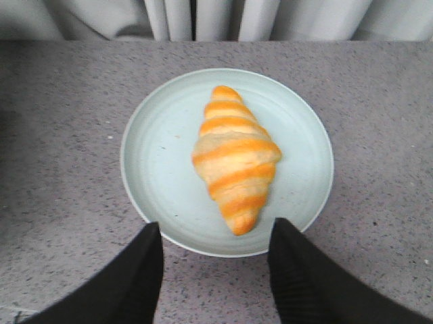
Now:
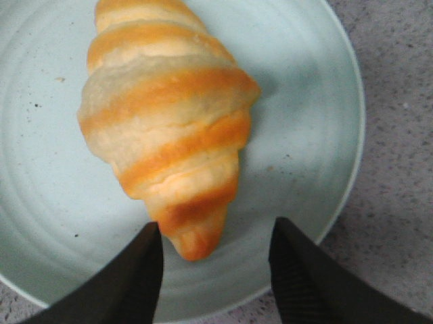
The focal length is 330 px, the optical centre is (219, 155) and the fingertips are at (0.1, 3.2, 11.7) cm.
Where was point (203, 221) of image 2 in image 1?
[248, 212]
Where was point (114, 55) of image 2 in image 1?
[218, 129]
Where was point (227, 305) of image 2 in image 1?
[247, 253]
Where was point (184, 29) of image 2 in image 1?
[250, 122]
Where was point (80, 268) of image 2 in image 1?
[177, 231]
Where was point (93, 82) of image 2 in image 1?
[205, 139]
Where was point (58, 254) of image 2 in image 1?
[167, 222]
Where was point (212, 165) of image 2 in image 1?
[256, 185]
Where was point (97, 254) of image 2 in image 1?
[186, 226]
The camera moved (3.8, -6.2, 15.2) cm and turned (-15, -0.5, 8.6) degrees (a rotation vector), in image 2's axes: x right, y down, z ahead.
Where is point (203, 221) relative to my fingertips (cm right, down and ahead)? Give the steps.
Match in image 1: (248, 212)
Lens distortion: small
Without the rotation = (248, 212) rotated by (15, 0.5, -8.6) degrees = (252, 120)
Shift in y = 120 - 221 = -101 px
Pixels from centre = 120 - 155 = -35 px
Depth = (focal length × move down - pixels from centre × move ahead) / shift = (330 × (-6.2) - (-35) × 15.2) / (-101) = (-2046 - (-532)) / (-101) = -1514 / (-101) = 15.0 cm
Right of the camera = (x - centre x) × depth / focal length = (203 - 219) × 15.0 / 330 = -0.7 cm
Down from the camera = (y - centre y) × depth / focal length = (221 - 155) × 15.0 / 330 = 3.0 cm
Offset = (right, down, depth) - fingertips = (-0.7, 3.0, 15.0) - (0.1, 3.2, 11.7) = (-0.8, -0.2, 3.3) cm
Between the fingers? no
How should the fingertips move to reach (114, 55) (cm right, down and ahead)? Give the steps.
Match in image 1: (218, 129)
Lens distortion: small
Without the rotation = (218, 129) rotated by (15, 0.5, -8.6) degrees = (210, 39)
Shift in x = 210 - 114 = 96 px
Pixels from centre = 210 - 219 = -9 px
Depth = (focal length × move right - pixels from centre × move ahead) / shift = (330 × 3.8 - (-9) × 15.2) / 96 = (1254 - (-136.8)) / 96 = 1390.8 / 96 = 14.5 cm
Right of the camera = (x - centre x) × depth / focal length = (114 - 219) × 14.5 / 330 = -4.6 cm
Down from the camera = (y - centre y) × depth / focal length = (55 - 155) × 14.5 / 330 = -4.4 cm
Offset = (right, down, depth) - fingertips = (-4.6, -4.4, 14.5) - (0.1, 3.2, 11.7) = (-4.7, -7.6, 2.8) cm
Between the fingers? no
